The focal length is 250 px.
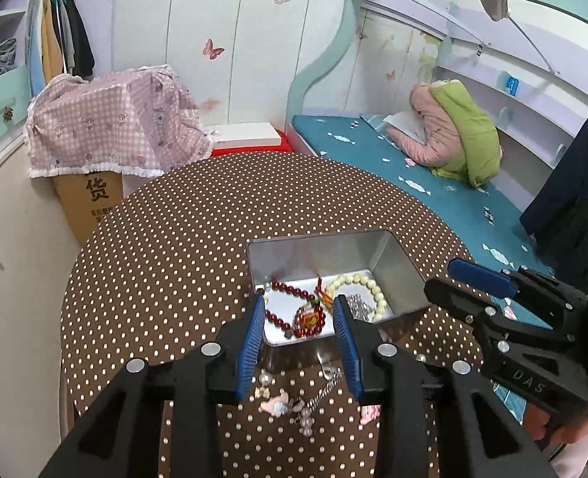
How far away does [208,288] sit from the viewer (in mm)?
246

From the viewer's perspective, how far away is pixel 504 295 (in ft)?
0.434

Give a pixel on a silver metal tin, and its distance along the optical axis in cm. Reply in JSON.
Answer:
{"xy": [397, 269], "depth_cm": 23.1}

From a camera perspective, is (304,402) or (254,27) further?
(254,27)

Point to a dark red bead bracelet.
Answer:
(285, 290)

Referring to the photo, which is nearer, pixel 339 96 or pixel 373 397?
pixel 373 397

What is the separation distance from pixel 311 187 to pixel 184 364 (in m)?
0.364

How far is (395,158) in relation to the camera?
1248mm

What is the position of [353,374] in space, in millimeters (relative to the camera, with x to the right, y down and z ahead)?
(18, 42, 70)

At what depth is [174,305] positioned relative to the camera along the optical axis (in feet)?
0.739

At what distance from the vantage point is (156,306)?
0.221m

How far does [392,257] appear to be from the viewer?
237 mm

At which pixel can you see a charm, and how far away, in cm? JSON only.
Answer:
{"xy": [309, 321], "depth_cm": 22.4}

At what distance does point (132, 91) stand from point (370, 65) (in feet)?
4.786

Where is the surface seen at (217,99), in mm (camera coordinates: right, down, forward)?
(-463, -831, 1310)

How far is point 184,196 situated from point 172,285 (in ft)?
0.532

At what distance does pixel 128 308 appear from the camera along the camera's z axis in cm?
21.1

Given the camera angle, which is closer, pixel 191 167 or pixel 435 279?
pixel 435 279

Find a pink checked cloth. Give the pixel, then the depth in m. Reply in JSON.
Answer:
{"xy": [108, 120], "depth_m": 0.610}

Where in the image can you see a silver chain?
(358, 302)

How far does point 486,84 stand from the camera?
103.2 centimetres

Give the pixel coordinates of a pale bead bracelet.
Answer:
(364, 281)

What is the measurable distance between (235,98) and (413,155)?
3.580 feet
